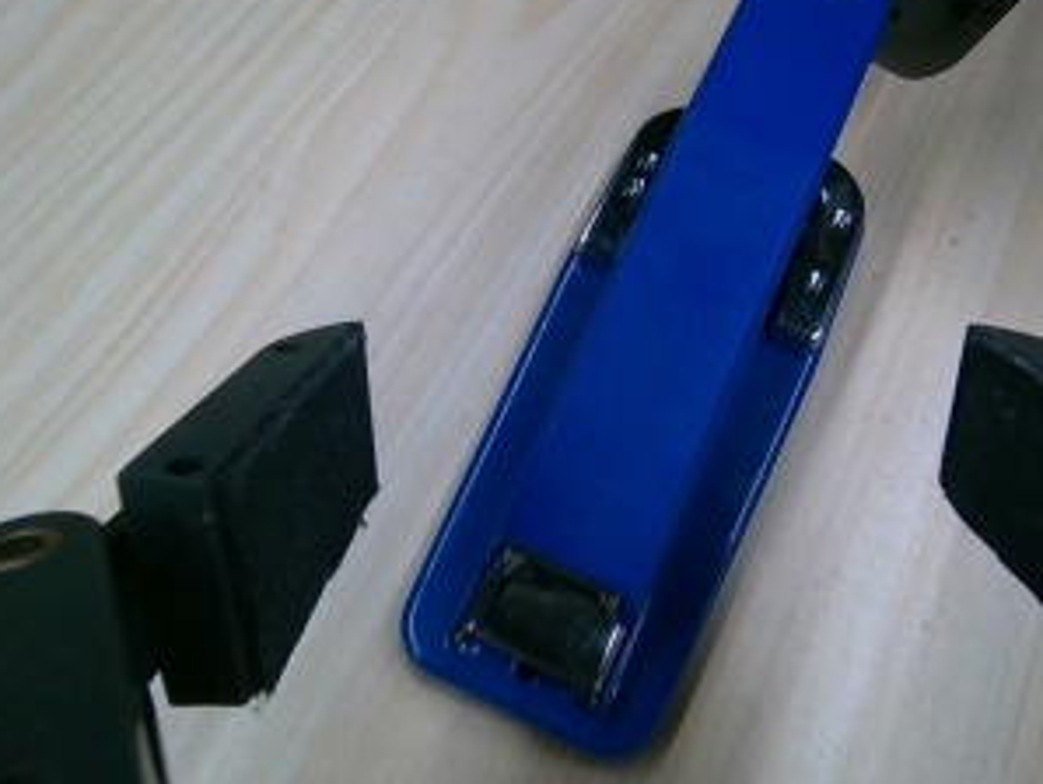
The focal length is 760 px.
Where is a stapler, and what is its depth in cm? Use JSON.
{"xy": [691, 369], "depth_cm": 11.7}
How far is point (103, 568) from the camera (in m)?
0.062
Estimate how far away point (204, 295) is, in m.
0.163
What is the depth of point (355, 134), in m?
0.184
